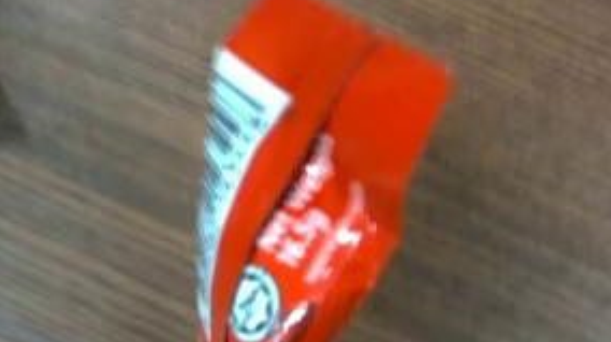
(1) What's the camera depth reading for the spot at pixel (403, 44), in centimeters?
Solution: ~12.5 centimetres
(2) The spot at pixel (545, 145) is how far from the camera, in centimeters?
Solution: ~12.5 centimetres
(3) For this image, is the spot at pixel (345, 132) less than 3 centimetres away from the camera? Yes or no?
Solution: No
(4) Give me the range from the camera to the spot at pixel (110, 153). Use centimeters.
Solution: ~12.9 centimetres
